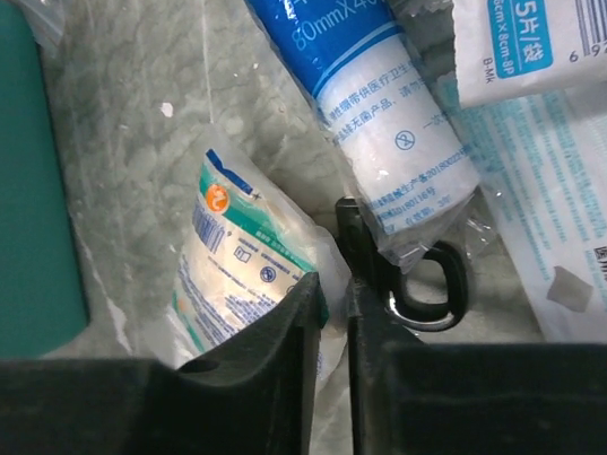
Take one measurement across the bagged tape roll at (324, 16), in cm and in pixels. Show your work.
True span: about 2.6 cm
Opposite edges: (318, 110), (409, 58)
Span in pixels = sqrt((409 - 318)^2 + (110 - 58)^2) = 105 px
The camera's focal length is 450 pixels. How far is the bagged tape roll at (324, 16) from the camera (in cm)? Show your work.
Distance = focal length * true span / span in pixels = 450 * 2.6 / 105 = 11.1 cm
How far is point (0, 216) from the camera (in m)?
0.23
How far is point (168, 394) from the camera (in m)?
0.04
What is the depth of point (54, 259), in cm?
25.8
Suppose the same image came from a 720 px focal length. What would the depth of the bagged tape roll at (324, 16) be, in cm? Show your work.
Distance = focal length * true span / span in pixels = 720 * 2.6 / 105 = 17.8 cm
